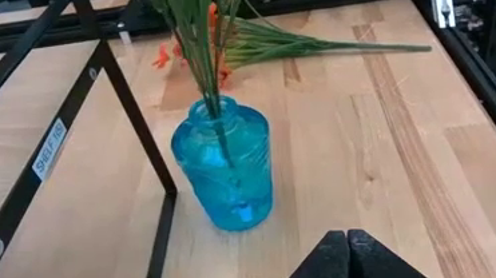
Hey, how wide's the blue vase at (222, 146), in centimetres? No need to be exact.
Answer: About 6 centimetres.
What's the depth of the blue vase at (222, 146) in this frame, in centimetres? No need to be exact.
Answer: About 29 centimetres.
